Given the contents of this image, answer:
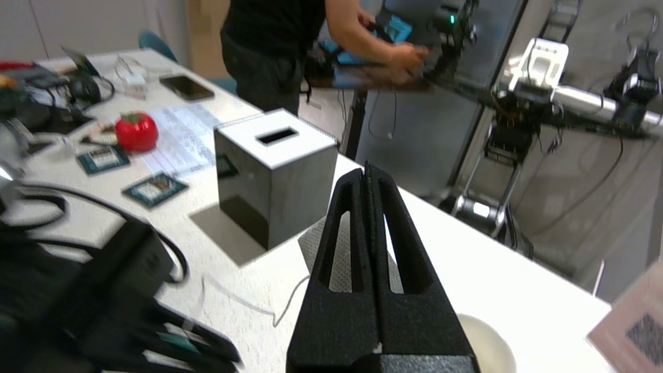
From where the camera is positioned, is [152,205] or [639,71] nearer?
[152,205]

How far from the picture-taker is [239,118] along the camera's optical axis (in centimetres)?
89.6

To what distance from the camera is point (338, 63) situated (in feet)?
4.58

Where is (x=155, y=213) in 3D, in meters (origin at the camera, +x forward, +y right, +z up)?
(0.589, -0.294, -0.045)

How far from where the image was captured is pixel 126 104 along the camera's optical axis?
2.859 feet

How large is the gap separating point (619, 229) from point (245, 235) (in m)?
1.36

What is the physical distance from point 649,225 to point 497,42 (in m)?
0.83

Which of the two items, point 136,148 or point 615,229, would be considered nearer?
point 136,148

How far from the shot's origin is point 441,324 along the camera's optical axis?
73 millimetres

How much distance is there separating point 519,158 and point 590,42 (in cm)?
82.3

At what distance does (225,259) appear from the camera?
53.1cm

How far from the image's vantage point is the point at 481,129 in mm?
1494

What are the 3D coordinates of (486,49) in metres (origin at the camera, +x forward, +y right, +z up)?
(1.426, 0.619, 0.550)

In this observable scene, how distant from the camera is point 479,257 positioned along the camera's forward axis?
1.968 feet

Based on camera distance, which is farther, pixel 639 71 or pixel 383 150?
pixel 383 150

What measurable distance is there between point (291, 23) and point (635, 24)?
56.12 inches

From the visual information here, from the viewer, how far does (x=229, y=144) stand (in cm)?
51.3

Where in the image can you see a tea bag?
(341, 255)
